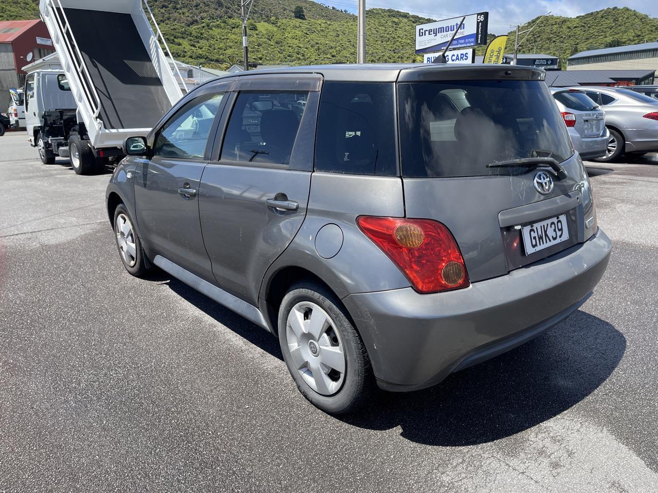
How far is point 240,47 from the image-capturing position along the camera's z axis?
7619cm

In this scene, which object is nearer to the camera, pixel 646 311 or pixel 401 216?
pixel 401 216

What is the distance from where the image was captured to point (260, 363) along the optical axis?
3402mm

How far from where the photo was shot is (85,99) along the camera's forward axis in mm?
10195

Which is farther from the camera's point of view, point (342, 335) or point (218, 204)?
point (218, 204)

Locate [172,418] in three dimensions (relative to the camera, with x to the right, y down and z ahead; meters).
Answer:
(-0.85, 0.93, 2.83)

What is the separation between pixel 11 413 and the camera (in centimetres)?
291

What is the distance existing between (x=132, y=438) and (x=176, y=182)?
179 cm

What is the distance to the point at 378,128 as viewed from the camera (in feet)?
8.12

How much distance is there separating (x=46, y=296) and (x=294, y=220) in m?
3.06

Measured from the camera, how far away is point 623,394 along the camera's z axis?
293 centimetres

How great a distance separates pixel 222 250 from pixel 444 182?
1.58 metres

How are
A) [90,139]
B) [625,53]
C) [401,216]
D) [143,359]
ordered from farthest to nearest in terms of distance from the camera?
[625,53] > [90,139] > [143,359] > [401,216]

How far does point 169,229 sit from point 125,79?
8.23 metres

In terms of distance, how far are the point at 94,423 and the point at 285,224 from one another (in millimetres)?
1475

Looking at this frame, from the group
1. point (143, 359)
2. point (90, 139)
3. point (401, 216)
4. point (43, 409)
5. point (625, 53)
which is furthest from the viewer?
point (625, 53)

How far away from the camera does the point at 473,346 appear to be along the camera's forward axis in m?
2.39

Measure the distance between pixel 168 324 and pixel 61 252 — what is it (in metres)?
2.63

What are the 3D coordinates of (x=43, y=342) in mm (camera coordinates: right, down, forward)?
(-2046, 688, 3762)

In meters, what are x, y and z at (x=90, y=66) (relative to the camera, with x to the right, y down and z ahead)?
(-4.79, -3.62, 10.53)

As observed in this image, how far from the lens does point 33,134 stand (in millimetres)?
14883

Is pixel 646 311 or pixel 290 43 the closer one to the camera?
pixel 646 311

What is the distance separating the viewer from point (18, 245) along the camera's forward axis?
6234 millimetres
